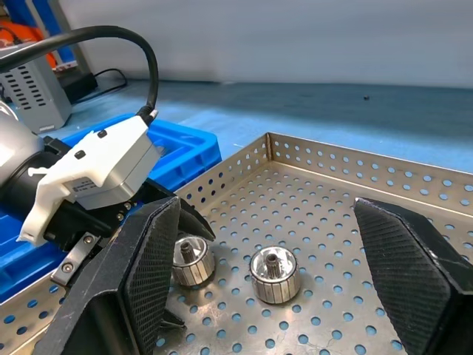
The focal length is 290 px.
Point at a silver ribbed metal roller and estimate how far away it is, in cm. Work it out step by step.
Position in the image: (273, 264)
Edges: (270, 246), (279, 302)
Apparent span = √((279 − 270)² + (302 − 246)²) = 57 px
True span ≈ 3.7 cm
Depth = focal length × true span ÷ apparent span = 290 × 3.7 ÷ 57 = 18.8 cm
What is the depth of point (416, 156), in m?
0.308
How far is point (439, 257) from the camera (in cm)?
6.4
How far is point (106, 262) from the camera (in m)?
0.066
